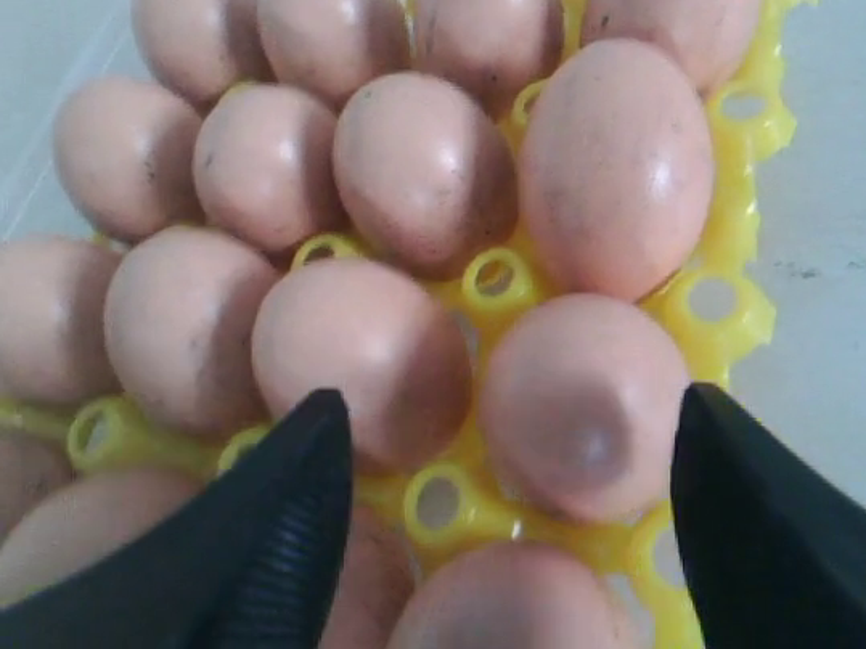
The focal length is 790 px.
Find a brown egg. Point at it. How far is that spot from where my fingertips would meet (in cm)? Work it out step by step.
Where the fingertips would meet: at (508, 442), depth ≈ 12.0 cm
Brown egg: at (616, 171), depth ≈ 15.5 cm
Ahead = object depth - fingertip depth = 15.5 - 12.0 = 3.5 cm
Right of the fingertips ≈ 2.1 cm
Down from the fingertips ≈ -4.4 cm
Straight-line distance = sqrt(ahead^2 + right^2 + down^2) = sqrt(3.5^2 + 2.1^2 + (-4.4)^2) = 6.0 cm
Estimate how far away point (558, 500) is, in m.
0.144
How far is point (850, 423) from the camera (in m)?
0.189
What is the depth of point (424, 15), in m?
0.204
